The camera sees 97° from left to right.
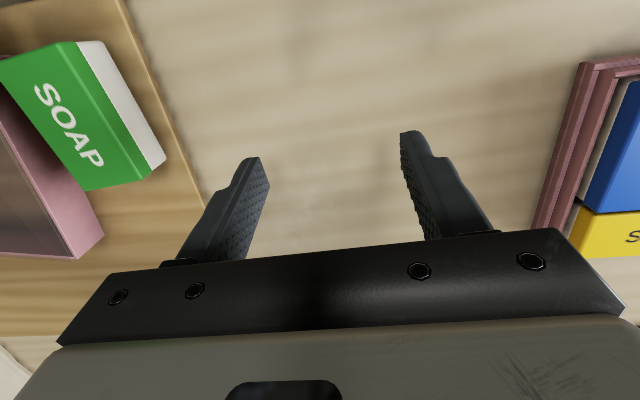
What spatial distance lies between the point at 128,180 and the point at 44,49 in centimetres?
8.1

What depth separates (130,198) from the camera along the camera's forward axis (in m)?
0.25

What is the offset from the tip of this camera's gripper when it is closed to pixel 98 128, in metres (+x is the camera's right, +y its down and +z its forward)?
(-0.141, -0.024, 0.024)

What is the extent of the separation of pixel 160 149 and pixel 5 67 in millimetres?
87

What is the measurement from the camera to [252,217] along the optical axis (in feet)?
0.43

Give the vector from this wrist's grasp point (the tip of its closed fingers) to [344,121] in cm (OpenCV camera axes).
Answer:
(1.2, -3.7, 5.6)

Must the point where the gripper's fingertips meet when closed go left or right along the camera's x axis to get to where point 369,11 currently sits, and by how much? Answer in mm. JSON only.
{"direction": "right", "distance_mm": 24}

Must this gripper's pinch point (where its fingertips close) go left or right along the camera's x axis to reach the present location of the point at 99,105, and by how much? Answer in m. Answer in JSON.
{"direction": "left", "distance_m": 0.137}

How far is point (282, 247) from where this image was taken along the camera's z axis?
0.28 m

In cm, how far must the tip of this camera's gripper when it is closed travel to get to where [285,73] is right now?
8.2

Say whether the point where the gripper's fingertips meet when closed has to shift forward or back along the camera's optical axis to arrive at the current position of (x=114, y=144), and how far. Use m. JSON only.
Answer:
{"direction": "forward", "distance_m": 0.029}

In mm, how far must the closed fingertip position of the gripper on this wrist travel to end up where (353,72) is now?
77

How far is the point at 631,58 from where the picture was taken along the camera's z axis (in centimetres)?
16.5

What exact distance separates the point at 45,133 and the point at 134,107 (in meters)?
0.05

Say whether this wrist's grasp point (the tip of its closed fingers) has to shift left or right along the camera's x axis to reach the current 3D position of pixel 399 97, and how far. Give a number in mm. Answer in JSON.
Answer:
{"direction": "right", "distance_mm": 49}

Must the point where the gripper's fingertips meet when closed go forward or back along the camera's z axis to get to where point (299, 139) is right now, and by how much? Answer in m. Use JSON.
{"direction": "forward", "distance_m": 0.065}

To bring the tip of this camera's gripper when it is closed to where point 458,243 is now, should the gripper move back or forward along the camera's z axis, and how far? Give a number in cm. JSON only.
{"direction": "back", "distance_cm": 8.9}

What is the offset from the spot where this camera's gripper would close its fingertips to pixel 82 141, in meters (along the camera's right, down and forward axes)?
(-0.156, -0.017, 0.029)

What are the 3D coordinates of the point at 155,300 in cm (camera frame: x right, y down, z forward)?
(-3.8, 2.3, 6.7)

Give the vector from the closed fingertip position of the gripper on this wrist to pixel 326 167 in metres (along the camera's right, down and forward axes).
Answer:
(0.000, -0.005, 0.076)
